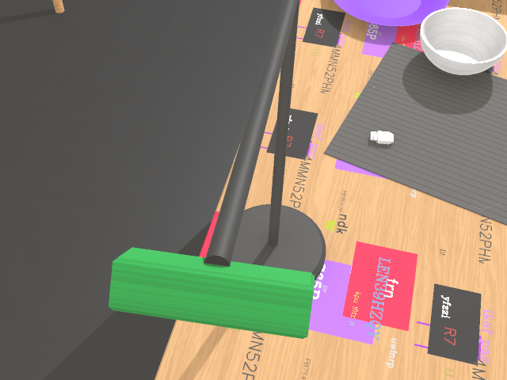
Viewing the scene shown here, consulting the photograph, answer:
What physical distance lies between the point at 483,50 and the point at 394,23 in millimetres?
139

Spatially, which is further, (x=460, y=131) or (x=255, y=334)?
(x=460, y=131)

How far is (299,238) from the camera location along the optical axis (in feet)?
2.541

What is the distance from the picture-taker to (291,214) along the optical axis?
796 millimetres

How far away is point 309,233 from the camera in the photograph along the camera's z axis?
77.9 centimetres

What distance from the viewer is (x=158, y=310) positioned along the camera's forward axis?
0.972 ft

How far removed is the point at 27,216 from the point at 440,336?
1.188 metres

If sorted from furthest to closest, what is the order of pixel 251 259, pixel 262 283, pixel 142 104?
pixel 142 104, pixel 251 259, pixel 262 283

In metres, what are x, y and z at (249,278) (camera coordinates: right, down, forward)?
(-0.002, 0.039, 0.291)

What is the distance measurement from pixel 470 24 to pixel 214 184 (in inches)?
33.43

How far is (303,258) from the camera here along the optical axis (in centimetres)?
75.8

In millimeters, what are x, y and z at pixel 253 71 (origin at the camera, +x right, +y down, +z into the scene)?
(-1, -349, 1960)

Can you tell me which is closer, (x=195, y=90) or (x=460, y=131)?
(x=460, y=131)

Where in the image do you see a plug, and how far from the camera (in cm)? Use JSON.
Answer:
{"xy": [382, 137], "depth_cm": 88.6}

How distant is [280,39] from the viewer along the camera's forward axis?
1.568 ft

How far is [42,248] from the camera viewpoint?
61.96 inches

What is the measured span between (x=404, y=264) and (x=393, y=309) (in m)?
0.061

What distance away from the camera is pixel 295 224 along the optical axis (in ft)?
2.582
